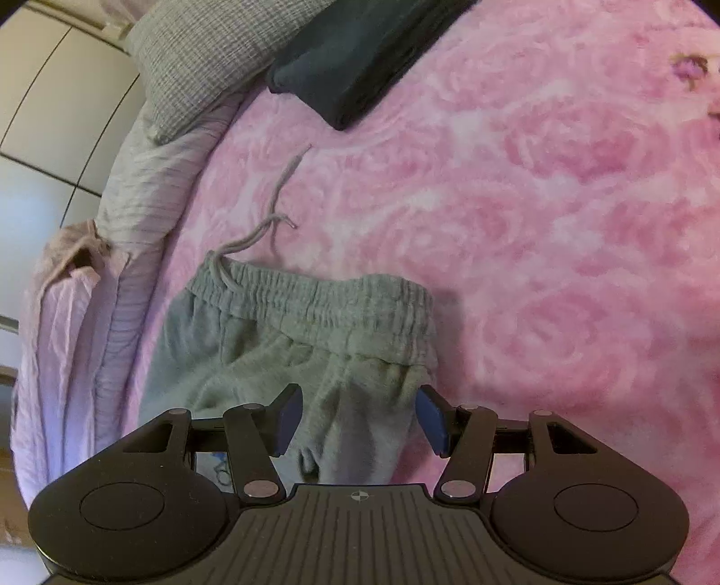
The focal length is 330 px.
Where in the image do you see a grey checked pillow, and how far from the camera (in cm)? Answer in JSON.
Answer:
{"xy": [203, 54], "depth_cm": 38.6}

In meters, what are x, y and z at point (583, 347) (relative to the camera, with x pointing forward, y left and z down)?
(0.153, -0.120, 0.019)

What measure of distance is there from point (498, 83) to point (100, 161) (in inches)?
81.83

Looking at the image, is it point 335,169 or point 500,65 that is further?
point 335,169

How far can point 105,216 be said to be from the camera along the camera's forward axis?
1.648ft

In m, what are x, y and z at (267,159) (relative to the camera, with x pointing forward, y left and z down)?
(0.396, 0.124, -0.199)

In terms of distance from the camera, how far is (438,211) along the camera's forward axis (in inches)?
9.09

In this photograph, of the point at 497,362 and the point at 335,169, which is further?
the point at 335,169

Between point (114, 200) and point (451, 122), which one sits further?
point (114, 200)

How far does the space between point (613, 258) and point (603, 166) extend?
0.064 m

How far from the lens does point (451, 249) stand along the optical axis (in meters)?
0.218

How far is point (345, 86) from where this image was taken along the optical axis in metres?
0.297

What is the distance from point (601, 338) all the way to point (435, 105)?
0.234 meters

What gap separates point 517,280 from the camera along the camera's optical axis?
0.185 metres

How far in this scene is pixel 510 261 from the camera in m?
0.190

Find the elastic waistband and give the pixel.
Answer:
[315, 297]

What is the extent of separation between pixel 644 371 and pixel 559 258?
8.2cm

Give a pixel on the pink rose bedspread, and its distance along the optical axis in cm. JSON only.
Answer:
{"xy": [563, 225], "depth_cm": 17.2}

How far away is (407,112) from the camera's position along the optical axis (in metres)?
0.272

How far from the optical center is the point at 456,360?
0.199 meters
